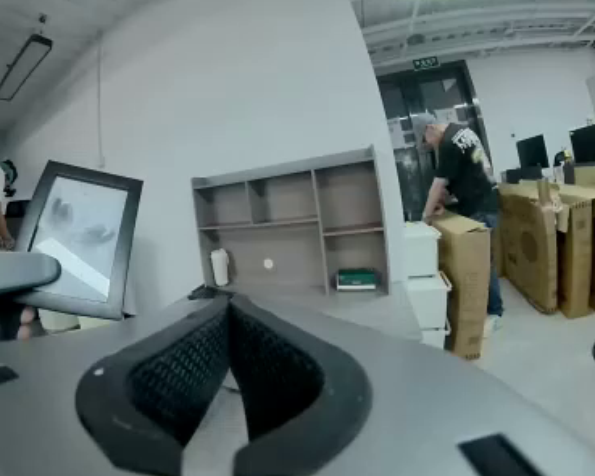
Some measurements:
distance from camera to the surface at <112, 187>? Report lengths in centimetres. around 21.1 centimetres
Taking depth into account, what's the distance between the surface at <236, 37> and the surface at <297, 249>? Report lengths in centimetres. around 121.0 centimetres
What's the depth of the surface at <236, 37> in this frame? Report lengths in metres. around 1.034 metres
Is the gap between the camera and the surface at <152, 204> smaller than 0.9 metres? no
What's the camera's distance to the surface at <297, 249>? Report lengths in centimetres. around 122.0 centimetres
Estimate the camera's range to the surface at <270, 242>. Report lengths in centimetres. around 124.6 centimetres
